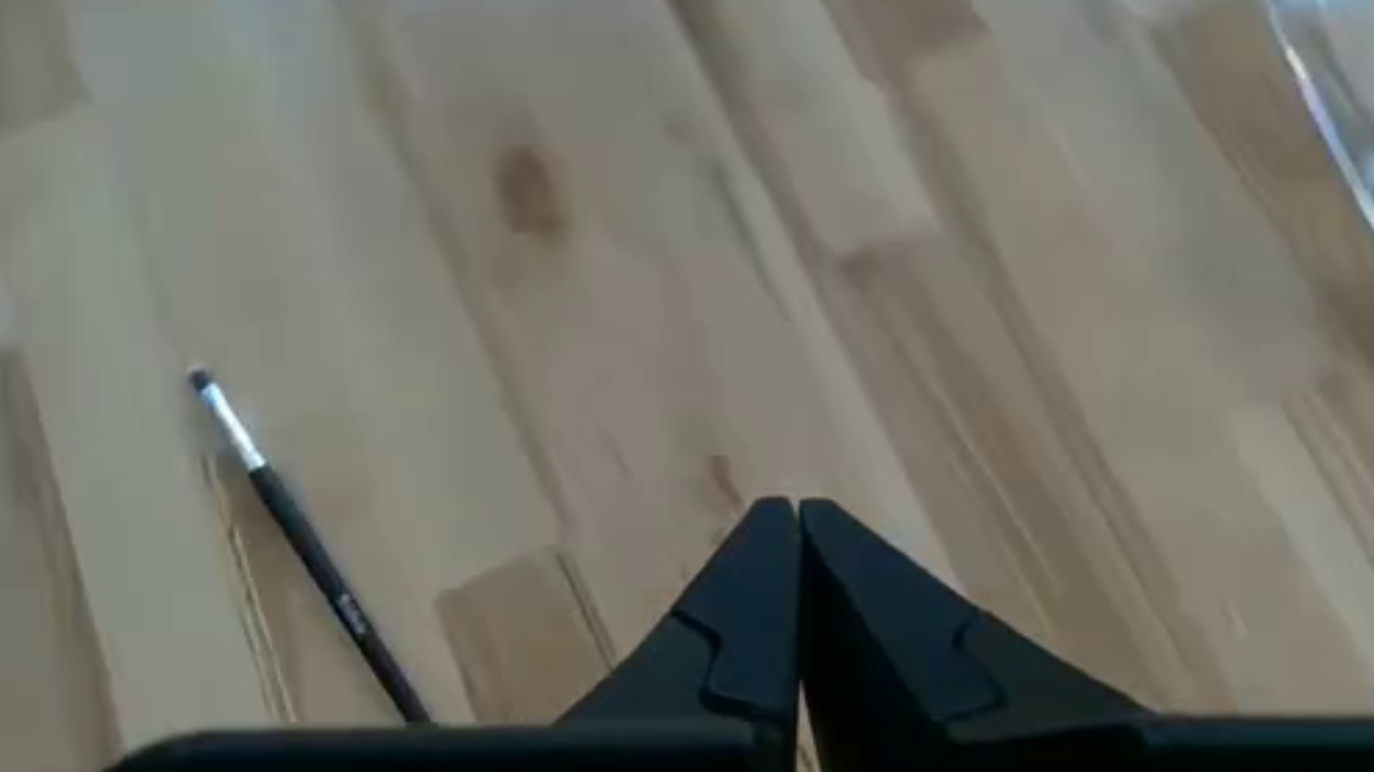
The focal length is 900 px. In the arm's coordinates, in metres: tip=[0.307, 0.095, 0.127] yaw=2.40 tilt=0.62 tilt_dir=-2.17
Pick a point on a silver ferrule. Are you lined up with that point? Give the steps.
Silver ferrule: pixel (215, 401)
Spot straight below the gripper: (811, 576)
Gap right in the image ≈ -0.169 m
Gap up in the image ≈ 0.047 m
Image right, in the arm's axes = (cos(yaw), sin(yaw)) = (cos(2.40), sin(2.40)) = (-0.737, 0.675)
Image up, in the arm's axes = (-sin(yaw), cos(yaw)) = (-0.675, -0.737)
Move = gap right × image right + gap up × image up = -0.169 × (-0.737, 0.675) + 0.047 × (-0.675, -0.737) = (0.093, -0.149) m
New position = tip + move = (0.307, 0.095) + (0.093, -0.149) = (0.400, -0.054) m
Length of the move = √(0.093² + (-0.149)²) = 0.176 m
Lined up (within 0.02 m)? 0.176 ≥ 0.02, so no
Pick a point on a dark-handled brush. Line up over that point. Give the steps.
Dark-handled brush: pixel (270, 487)
Spot straight below the gripper: (811, 576)
Gap right in the image ≈ -0.150 m
Gap up in the image ≈ 0.023 m
Image right, in the arm's axes = (cos(yaw), sin(yaw)) = (cos(2.40), sin(2.40)) = (-0.737, 0.675)
Image up, in the arm's axes = (-sin(yaw), cos(yaw)) = (-0.675, -0.737)
Move = gap right × image right + gap up × image up = -0.150 × (-0.737, 0.675) + 0.023 × (-0.675, -0.737) = (0.095, -0.118) m
New position = tip + move = (0.307, 0.095) + (0.095, -0.118) = (0.402, -0.023) m
Length of the move = √(0.095² + (-0.118)²) = 0.151 m
Already lined up (within 0.02 m)? 0.151 ≥ 0.02, so no
